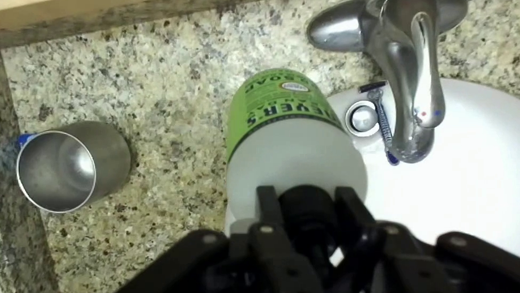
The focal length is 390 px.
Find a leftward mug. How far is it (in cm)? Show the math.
Location: (103, 153)
Edge pixels: (16, 180), (130, 153)
Apparent span = √((130 - 16)² + (180 - 153)²) = 117 px
Physical span ≈ 11.6 cm
Distance = focal length · physical span / apparent span = 390 · 11.6 / 117 = 38.7 cm
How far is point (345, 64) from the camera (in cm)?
43.4
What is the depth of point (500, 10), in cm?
41.1
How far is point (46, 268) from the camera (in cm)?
48.8
